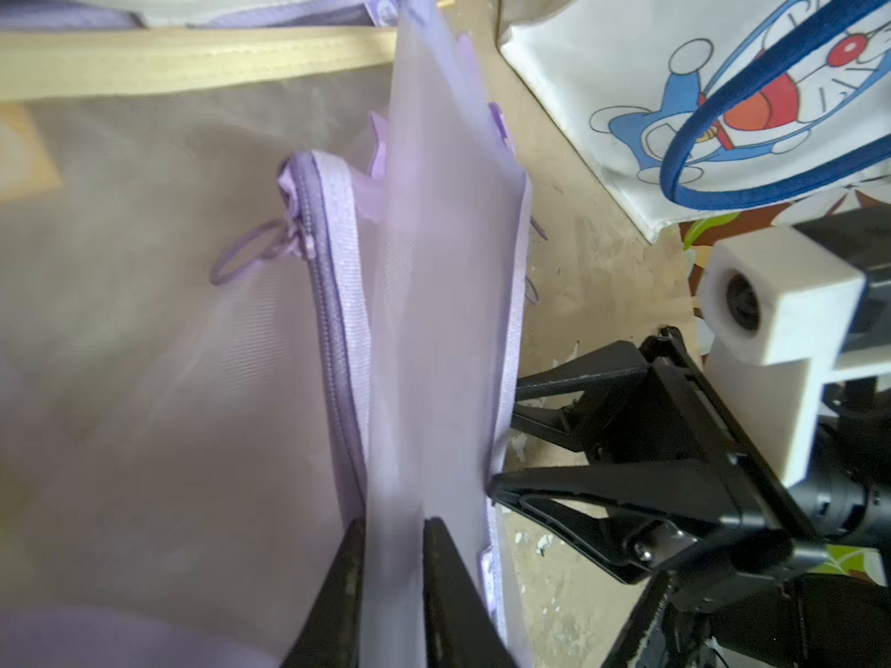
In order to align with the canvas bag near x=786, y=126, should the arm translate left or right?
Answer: Right.
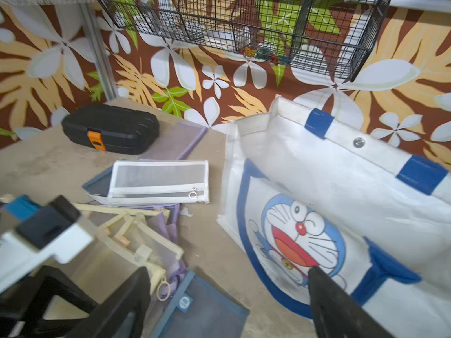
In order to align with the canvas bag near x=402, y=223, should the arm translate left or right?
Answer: Right.
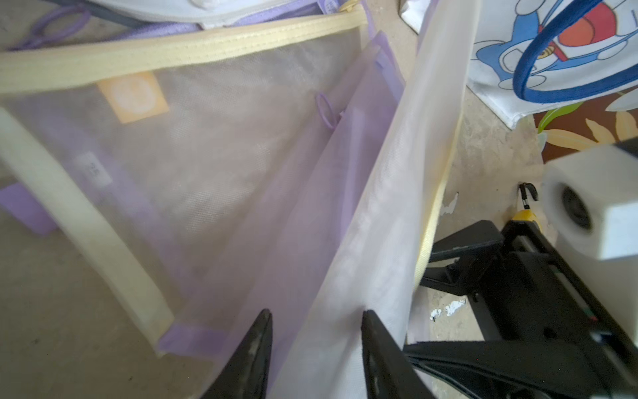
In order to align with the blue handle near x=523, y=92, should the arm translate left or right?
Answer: Right.
